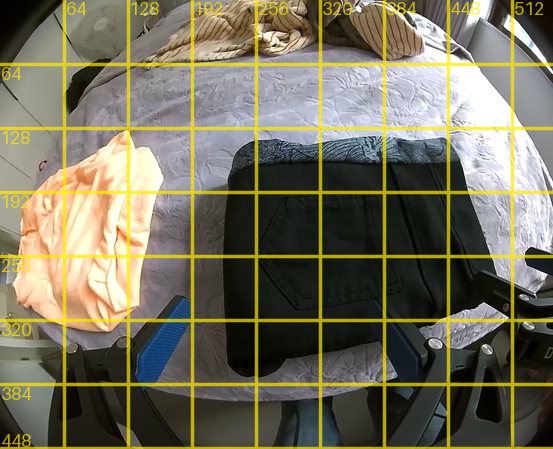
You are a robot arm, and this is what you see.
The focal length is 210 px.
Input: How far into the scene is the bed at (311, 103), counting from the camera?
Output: 28.8cm
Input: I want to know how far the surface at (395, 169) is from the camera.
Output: 18.6cm
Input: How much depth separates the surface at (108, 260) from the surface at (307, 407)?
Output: 9.7cm
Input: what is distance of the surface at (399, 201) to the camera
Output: 18.0cm
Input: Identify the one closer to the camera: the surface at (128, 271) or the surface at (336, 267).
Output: The surface at (336, 267)
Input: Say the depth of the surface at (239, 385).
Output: 18.4cm
